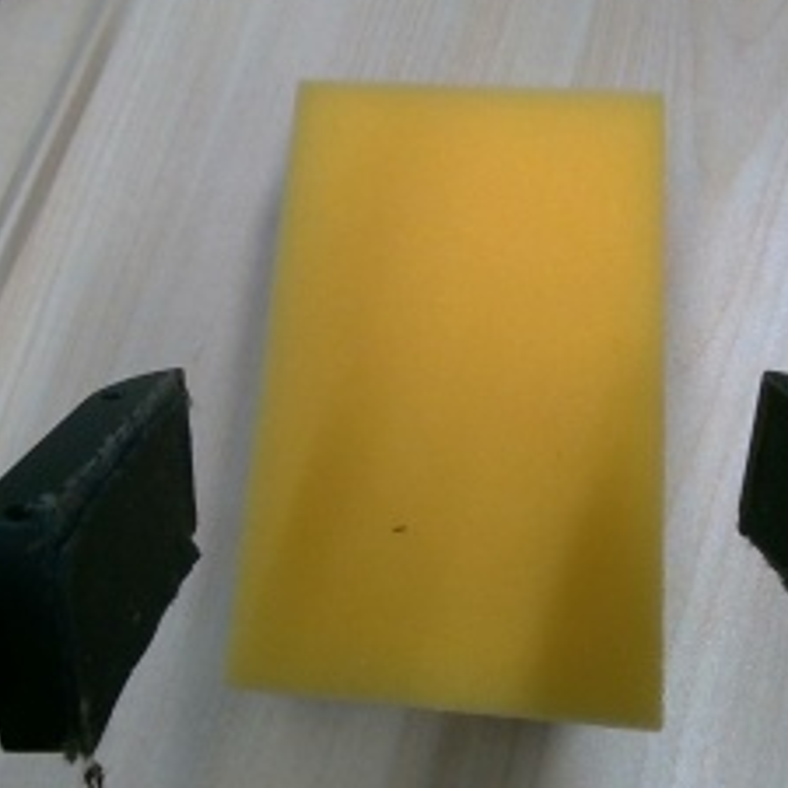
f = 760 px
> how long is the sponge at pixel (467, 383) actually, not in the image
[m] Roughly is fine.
0.11 m
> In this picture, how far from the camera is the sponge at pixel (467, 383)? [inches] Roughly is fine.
5 in
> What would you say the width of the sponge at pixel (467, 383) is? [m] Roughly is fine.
0.07 m
